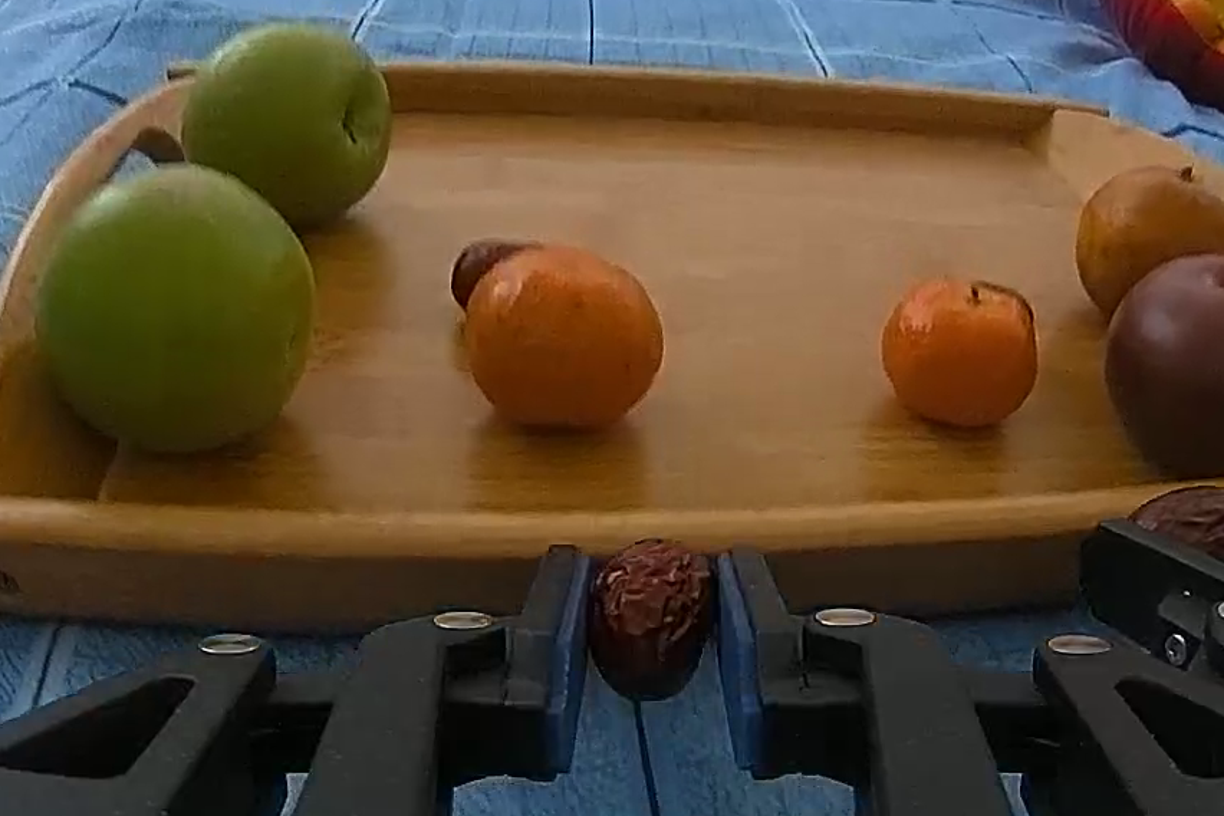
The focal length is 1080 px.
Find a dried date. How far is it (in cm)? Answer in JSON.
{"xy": [651, 618], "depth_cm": 14.1}
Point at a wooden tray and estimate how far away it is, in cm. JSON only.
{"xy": [407, 522], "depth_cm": 17.7}
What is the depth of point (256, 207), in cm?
20.6
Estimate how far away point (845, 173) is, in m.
0.371
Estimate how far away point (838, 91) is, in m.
0.404
